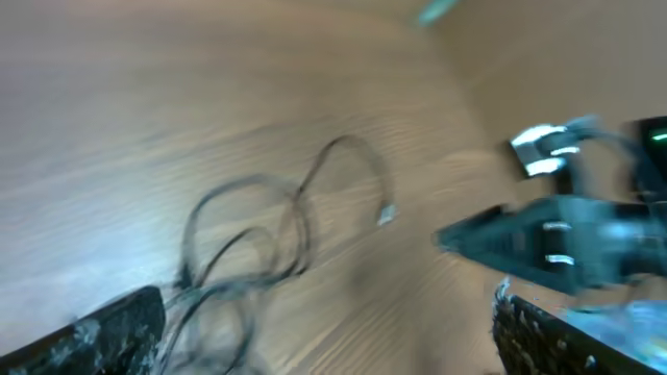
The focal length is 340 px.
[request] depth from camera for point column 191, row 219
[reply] around 0.370 m
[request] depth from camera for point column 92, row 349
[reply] around 0.067 m
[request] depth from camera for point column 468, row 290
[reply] around 0.597 m
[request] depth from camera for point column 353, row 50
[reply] around 0.669 m
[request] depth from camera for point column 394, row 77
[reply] around 0.720 m
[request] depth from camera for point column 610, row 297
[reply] around 0.777 m
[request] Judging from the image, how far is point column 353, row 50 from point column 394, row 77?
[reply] around 0.109 m
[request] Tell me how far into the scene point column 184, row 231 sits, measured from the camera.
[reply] around 0.361 m
